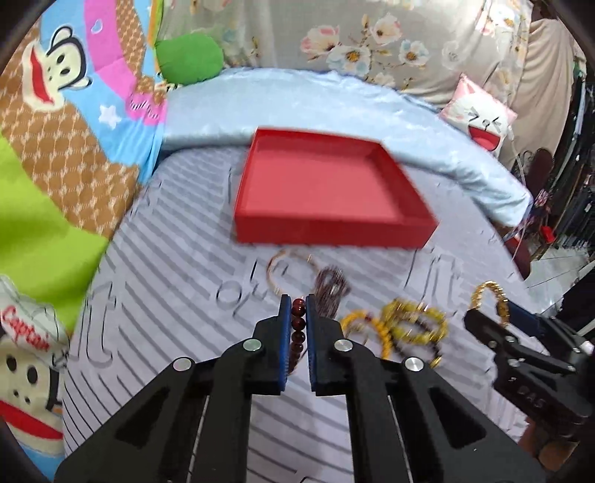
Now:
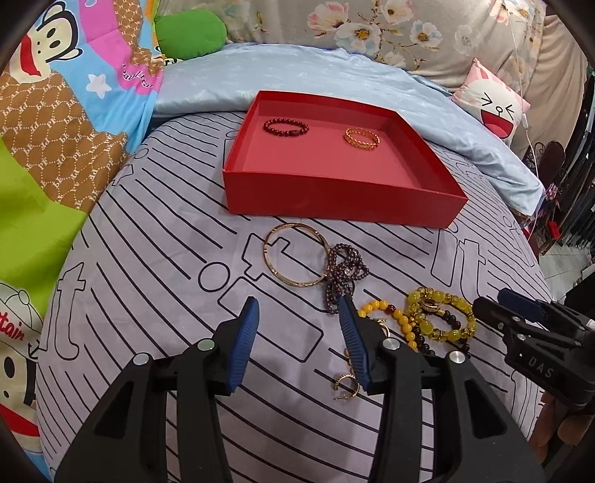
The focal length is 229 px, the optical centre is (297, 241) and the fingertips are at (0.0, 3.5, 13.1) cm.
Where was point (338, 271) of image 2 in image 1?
[326, 289]
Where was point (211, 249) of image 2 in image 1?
[225, 271]
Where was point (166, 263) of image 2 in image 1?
[188, 282]
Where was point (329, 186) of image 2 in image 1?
[319, 221]
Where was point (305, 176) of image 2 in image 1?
[300, 214]
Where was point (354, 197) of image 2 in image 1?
[340, 228]
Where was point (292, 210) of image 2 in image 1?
[290, 238]
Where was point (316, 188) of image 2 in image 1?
[309, 223]
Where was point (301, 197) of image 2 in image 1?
[298, 228]
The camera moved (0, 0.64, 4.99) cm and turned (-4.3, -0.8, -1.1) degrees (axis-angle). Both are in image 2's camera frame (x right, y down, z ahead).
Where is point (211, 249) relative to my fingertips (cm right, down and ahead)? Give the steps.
Same point in image 1: (225, 271)
Lens distortion: small
Corrected for the turn = (225, 271) rotated by (4.3, 0.8, 1.1) degrees = (229, 252)
Parallax in x = 229 - 211 = 18 px
Pixels from centre = 229 - 297 = -68 px
Depth = (focal length * move right - pixels from centre * move ahead) / parallax = (229 * 0 - (-68) * 4.99) / 18 = (0 - (-339.32)) / 18 = 339.32 / 18 = 18.9 cm
Right of the camera ≈ -7.5 cm
Down from the camera ≈ 0.7 cm
From the fingertips = (right, down, depth) - fingertips = (-7.5, 0.7, 18.9) - (0.0, 3.5, 13.1) = (-7.5, -2.8, 5.8) cm
Would closing now pinch that exact spot? no
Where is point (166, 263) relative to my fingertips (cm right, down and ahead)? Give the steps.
Same point in image 1: (188, 282)
Lens distortion: too large to triangulate
Estimated depth ≈ 16.7 cm
Right of the camera ≈ -10.9 cm
Down from the camera ≈ 1.8 cm
From the fingertips = (right, down, depth) - fingertips = (-10.9, 1.8, 16.7) - (0.0, 3.5, 13.1) = (-10.9, -1.7, 3.6) cm
Would closing now pinch that exact spot? no
